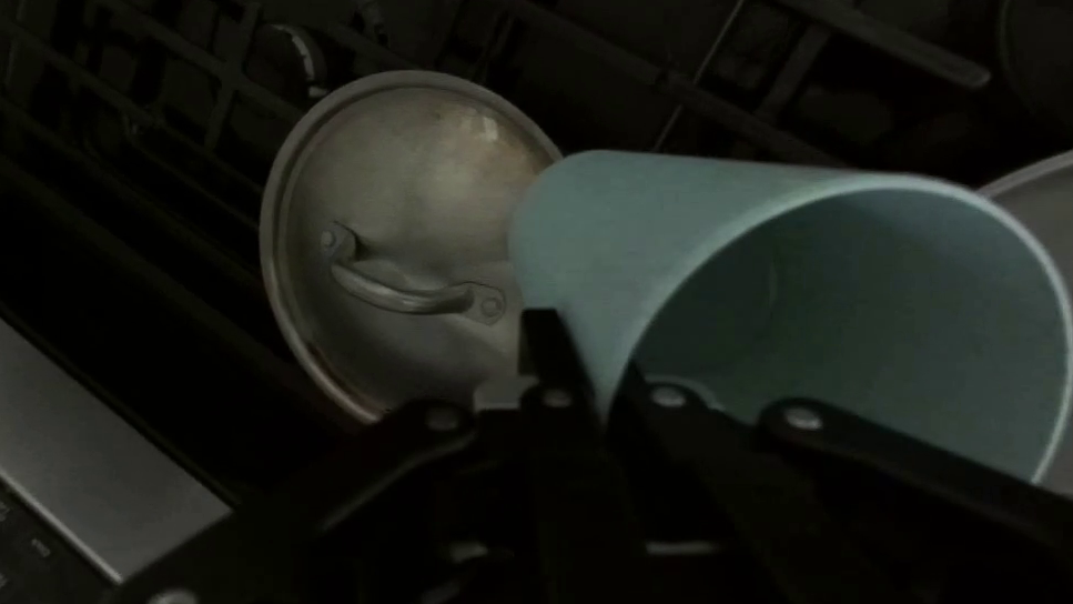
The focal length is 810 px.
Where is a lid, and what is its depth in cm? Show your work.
Location: (393, 225)
Opposite edges: (358, 419), (434, 72)
Span in pixels = √((434 - 358)² + (419 - 72)²) = 355 px
Physical span ≈ 19.4 cm
Depth = focal length · physical span / span in pixels = 810 · 19.4 / 355 = 44.3 cm
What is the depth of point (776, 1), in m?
0.333
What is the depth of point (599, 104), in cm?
39.0
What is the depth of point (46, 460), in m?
0.430
